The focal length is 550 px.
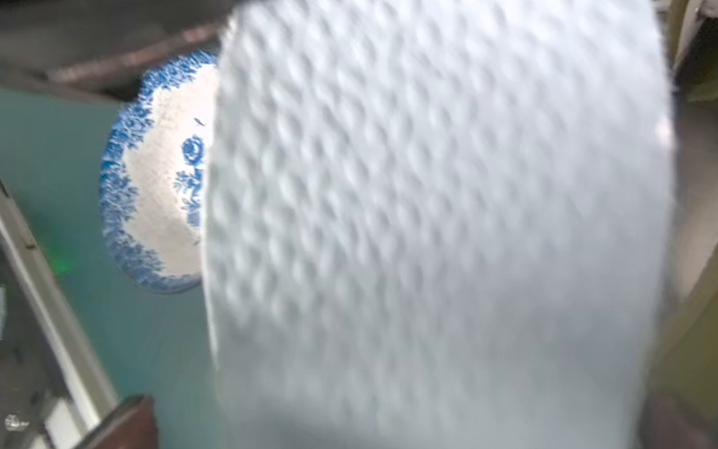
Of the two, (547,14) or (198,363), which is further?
(198,363)

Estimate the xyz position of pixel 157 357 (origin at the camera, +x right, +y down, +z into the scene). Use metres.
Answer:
(-0.124, 0.073, 0.367)

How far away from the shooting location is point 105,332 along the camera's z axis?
396 millimetres

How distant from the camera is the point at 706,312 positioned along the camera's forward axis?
17.5cm

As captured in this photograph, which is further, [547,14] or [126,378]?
[126,378]

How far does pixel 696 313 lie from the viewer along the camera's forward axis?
6.91 inches

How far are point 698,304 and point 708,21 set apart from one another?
0.084 m

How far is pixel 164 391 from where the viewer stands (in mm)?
363

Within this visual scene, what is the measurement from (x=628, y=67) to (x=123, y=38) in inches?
3.29

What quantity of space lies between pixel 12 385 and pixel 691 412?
0.453 m

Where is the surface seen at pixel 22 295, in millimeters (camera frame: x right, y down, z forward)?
(-250, 45, 438)

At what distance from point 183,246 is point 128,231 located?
0.032 m

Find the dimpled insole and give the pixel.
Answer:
(436, 189)

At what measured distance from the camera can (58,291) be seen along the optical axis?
42.6 cm

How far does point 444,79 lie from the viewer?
91mm

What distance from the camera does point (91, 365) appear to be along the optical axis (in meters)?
0.405

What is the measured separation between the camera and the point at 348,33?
0.305 ft
